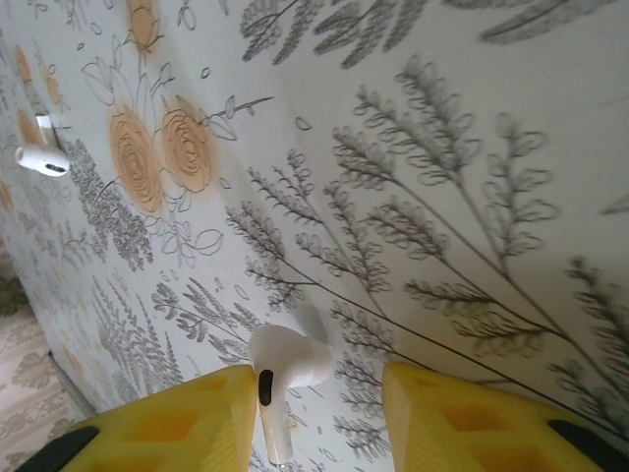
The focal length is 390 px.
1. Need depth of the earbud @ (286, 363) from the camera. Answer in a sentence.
Seen from the camera, the earbud @ (286, 363) lies at a depth of 9.5 centimeters.
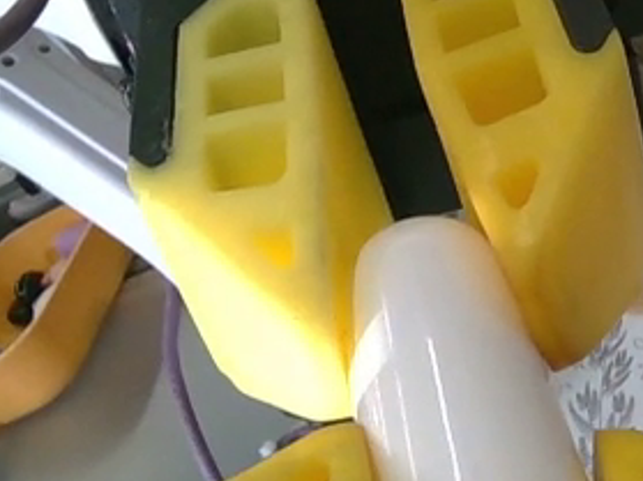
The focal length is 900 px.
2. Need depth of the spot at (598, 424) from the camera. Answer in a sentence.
Seen from the camera, the spot at (598, 424) lies at a depth of 45.3 centimeters.
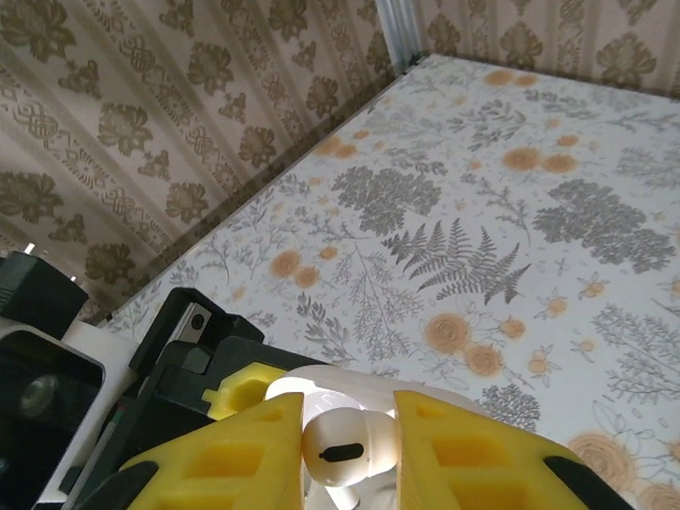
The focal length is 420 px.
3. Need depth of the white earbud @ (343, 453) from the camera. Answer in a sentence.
Seen from the camera, the white earbud @ (343, 453) lies at a depth of 8.3 centimeters.
